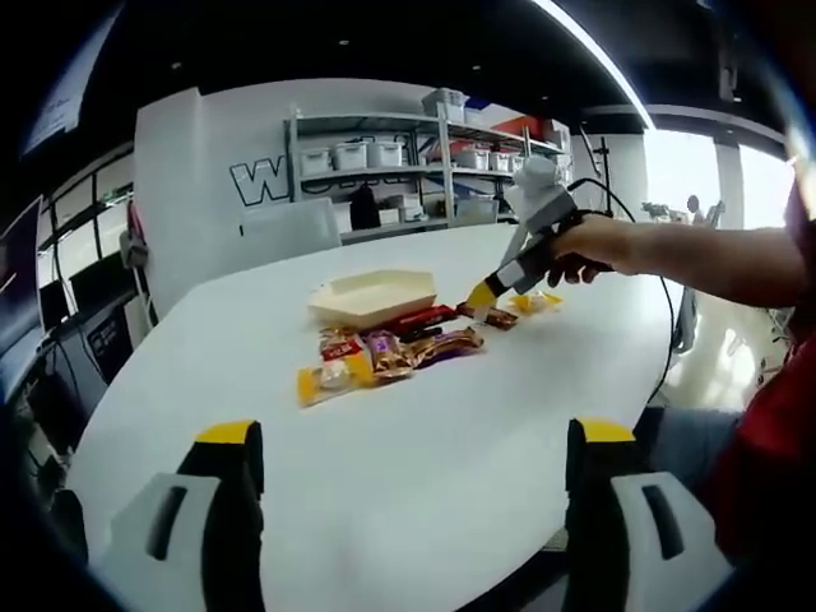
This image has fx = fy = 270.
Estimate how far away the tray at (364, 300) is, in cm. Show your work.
Real span ≈ 20.1 cm
Edges: (312, 311), (434, 287)
Span in pixels = √((434 - 312)² + (311 - 287)²) = 124 px
Depth = focal length × real span / span in pixels = 270 × 20.1 / 124 = 43.8 cm
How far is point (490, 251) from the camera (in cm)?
79.0
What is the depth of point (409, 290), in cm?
48.9
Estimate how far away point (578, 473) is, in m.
0.065
